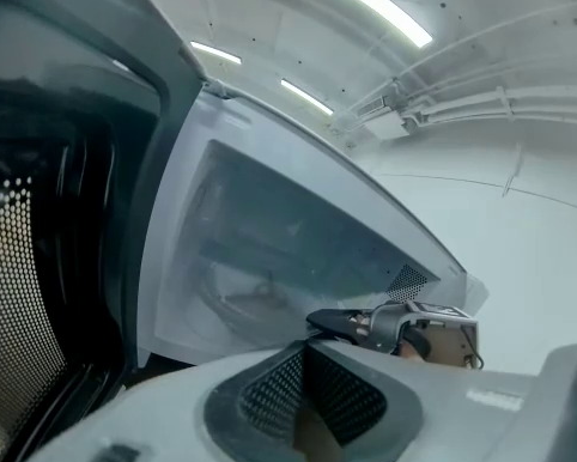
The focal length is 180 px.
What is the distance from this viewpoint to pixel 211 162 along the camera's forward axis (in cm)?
12.5

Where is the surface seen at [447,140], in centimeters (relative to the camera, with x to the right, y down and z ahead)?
(229.5, -142.0, 202.2)

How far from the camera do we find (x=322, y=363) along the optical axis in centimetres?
7.9

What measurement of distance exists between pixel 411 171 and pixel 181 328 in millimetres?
3281

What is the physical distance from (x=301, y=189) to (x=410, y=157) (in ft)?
11.428

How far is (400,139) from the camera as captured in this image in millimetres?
3108

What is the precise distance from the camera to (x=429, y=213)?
1.875 m

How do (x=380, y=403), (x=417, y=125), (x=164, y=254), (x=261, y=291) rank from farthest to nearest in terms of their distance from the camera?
(x=417, y=125)
(x=261, y=291)
(x=164, y=254)
(x=380, y=403)

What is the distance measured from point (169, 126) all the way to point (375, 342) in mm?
207

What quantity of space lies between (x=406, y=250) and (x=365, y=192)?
77 millimetres

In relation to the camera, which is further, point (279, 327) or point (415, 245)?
point (279, 327)

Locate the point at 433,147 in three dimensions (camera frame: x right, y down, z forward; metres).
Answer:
(2.195, -1.353, 2.223)

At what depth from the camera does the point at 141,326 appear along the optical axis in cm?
12.0

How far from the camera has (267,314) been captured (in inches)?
10.17

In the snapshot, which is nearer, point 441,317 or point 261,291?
point 441,317

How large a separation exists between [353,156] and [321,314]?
5369 mm

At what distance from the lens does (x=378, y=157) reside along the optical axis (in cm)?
356.3

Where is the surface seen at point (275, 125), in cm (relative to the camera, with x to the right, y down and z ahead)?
(-0.8, -6.5, 10.5)

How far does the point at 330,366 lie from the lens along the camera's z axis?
0.073 meters

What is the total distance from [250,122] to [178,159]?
0.048 m

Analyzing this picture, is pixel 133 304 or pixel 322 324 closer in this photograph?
pixel 133 304

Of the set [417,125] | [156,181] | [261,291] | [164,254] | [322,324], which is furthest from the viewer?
[417,125]

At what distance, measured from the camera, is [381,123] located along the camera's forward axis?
2.910 meters
